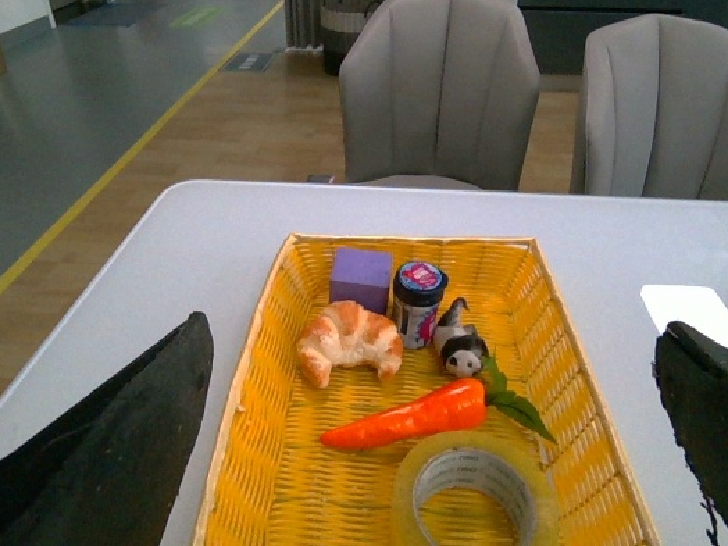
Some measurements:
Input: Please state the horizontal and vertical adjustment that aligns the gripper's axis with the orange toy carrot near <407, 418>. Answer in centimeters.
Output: 1.5cm right, 29.0cm down.
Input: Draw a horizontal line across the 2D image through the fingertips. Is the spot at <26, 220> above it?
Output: Yes.
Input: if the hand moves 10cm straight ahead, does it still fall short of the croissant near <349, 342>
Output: Yes.
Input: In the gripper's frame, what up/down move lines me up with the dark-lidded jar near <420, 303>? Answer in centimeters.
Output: 24.6cm down.
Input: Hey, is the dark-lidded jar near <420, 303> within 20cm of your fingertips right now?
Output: No.
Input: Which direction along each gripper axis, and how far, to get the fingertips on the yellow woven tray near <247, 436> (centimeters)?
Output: 10.5cm left, 27.3cm down, 19.5cm forward.
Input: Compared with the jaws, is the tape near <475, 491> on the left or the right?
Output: Right.
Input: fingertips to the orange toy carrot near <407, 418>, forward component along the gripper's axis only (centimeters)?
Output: 22.7cm.
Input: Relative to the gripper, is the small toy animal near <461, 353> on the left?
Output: No.
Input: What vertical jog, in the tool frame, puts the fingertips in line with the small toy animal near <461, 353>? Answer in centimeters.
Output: 28.4cm down.
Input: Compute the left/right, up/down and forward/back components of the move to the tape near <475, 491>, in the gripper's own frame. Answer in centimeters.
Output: 6.6cm right, 32.1cm down, 18.4cm forward.
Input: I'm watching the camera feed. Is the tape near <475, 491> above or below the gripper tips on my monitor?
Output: Below.
